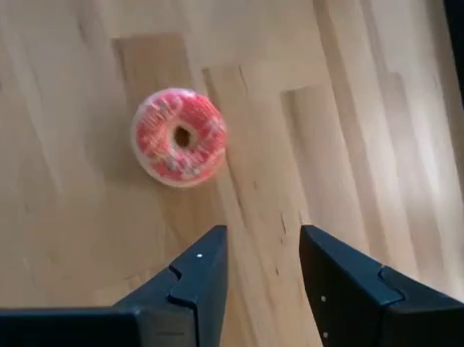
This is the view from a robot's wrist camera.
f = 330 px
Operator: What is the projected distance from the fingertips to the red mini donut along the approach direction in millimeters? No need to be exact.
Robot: About 66 millimetres.
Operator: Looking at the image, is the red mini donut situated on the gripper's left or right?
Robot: Left.
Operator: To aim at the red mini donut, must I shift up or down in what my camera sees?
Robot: Up.
